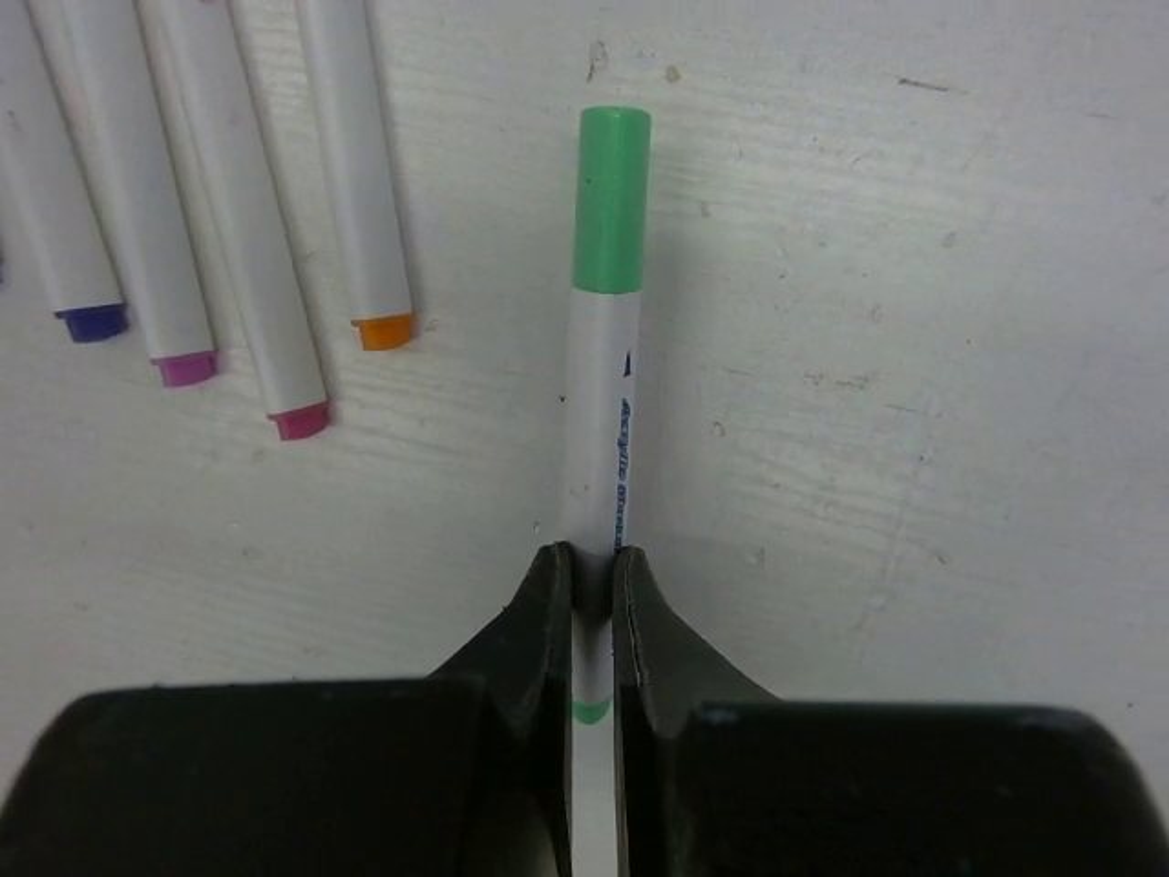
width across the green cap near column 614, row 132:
1.1 cm
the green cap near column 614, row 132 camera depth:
11.5 cm
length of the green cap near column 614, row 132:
2.9 cm
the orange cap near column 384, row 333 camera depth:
14.9 cm
